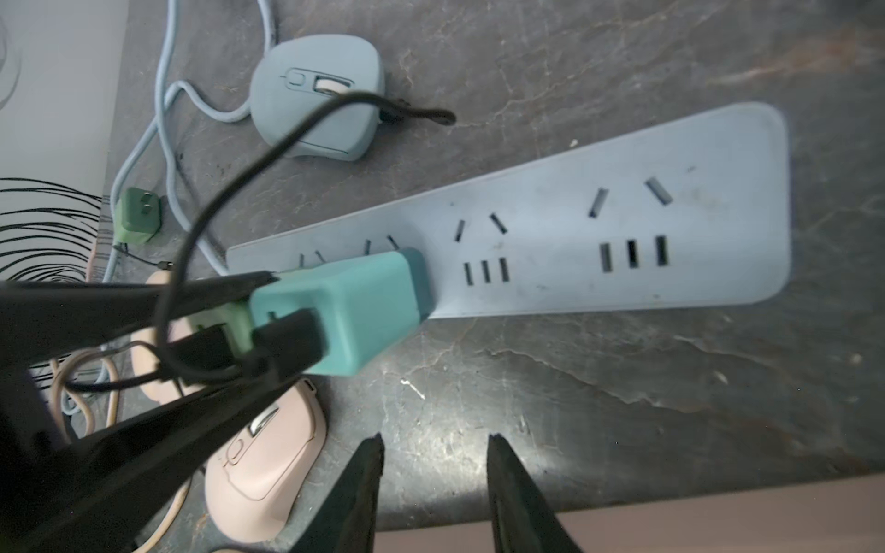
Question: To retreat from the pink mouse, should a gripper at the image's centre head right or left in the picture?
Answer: Right

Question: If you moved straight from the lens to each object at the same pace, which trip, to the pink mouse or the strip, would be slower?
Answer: The pink mouse

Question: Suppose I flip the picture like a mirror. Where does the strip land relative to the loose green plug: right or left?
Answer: Left

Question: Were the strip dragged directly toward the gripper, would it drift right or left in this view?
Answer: Left

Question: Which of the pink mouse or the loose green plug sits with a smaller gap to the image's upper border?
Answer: The loose green plug

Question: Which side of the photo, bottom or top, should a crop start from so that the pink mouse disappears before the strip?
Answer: Bottom

